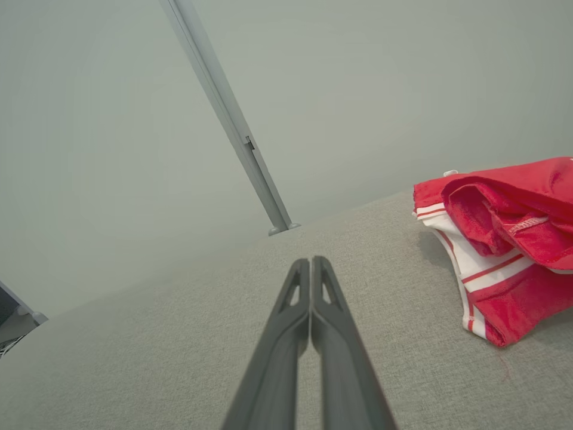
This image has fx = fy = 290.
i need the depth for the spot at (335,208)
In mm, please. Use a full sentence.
The spot at (335,208) has a depth from the camera of 804 millimetres.

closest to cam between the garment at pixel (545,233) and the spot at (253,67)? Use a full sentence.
The garment at pixel (545,233) and the spot at (253,67) differ in depth, and the closer of them is the garment at pixel (545,233).

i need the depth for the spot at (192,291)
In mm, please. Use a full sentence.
From the lens, the spot at (192,291) is about 451 millimetres away.

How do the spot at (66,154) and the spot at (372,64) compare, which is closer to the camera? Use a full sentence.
Comparing the spot at (66,154) with the spot at (372,64), the nearer to the camera is the spot at (372,64).

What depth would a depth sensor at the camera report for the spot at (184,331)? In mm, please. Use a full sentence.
The distance from the camera to the spot at (184,331) comes out to 364 millimetres.

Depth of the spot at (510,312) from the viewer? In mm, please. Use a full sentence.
The camera is separated from the spot at (510,312) by 204 millimetres.

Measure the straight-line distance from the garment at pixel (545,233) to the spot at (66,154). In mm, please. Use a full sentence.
In the real scene, the garment at pixel (545,233) and the spot at (66,154) are separated by 991 millimetres, point to point.

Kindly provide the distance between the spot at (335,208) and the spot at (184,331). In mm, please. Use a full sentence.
The segment joining the spot at (335,208) and the spot at (184,331) has a length of 536 millimetres.

